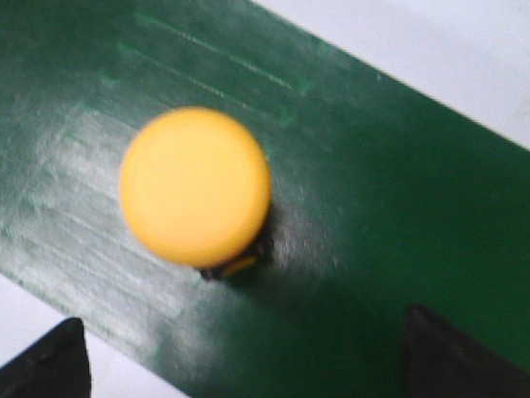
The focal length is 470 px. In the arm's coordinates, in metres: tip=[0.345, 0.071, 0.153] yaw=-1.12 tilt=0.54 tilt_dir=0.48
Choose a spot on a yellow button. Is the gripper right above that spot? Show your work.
Yellow button: at (195, 182)
Going straight down, the gripper lands at: (253, 335)
Error right in the picture ≈ -0.013 m
Error up in the picture ≈ 0.041 m
Picture right, in the arm's axes = (cos(yaw), sin(yaw)) = (cos(-1.12), sin(-1.12)) = (0.436, -0.900)
Picture up, in the arm's axes = (-sin(yaw), cos(yaw)) = (0.900, 0.436)
Move = error right × picture right + error up × picture up = -0.013 × (0.436, -0.900) + 0.041 × (0.900, 0.436) = (0.031, 0.030) m
New position = tip + move = (0.345, 0.071) + (0.031, 0.030) = (0.376, 0.101) m
Length of the move = √(0.031² + 0.030²) = 0.043 m
Lined up (within 0.02 m)? 0.043 ≥ 0.02, so no
